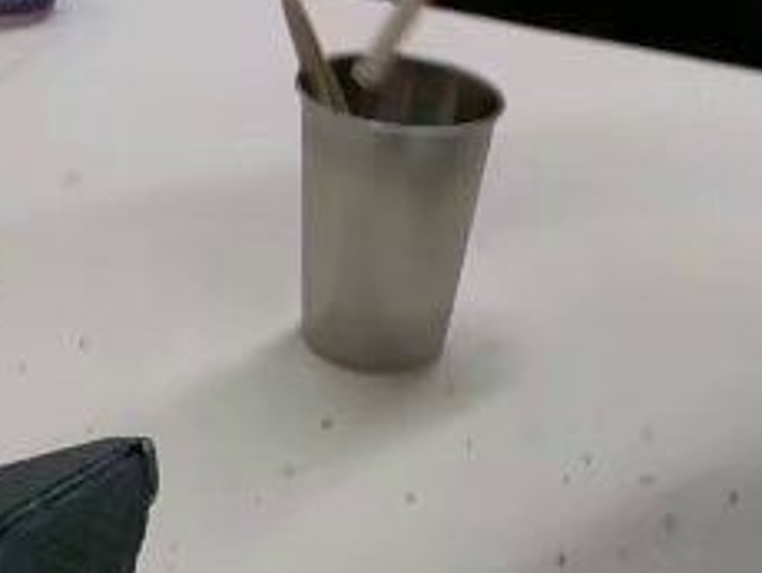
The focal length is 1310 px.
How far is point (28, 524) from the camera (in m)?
0.079
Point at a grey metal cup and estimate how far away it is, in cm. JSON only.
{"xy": [392, 173], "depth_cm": 37.0}
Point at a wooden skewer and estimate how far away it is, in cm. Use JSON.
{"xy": [313, 57], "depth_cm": 38.2}
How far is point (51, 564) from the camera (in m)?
0.081
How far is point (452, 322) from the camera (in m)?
0.449
